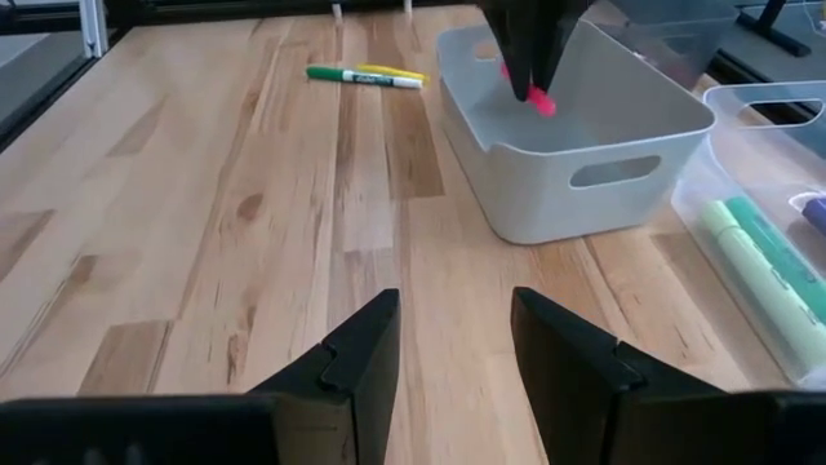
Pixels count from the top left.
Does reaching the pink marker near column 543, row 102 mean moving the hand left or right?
right
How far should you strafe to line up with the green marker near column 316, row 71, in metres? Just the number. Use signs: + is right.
-0.132
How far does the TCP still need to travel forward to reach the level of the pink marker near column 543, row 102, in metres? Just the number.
0.210
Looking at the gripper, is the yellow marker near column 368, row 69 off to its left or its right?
left
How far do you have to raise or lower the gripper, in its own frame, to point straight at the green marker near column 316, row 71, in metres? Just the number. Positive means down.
-0.062
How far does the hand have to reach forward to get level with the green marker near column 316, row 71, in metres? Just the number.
0.418
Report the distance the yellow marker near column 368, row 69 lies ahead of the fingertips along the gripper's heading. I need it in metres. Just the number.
0.412
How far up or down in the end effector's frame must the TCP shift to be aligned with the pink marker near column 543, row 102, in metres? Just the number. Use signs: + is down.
-0.039
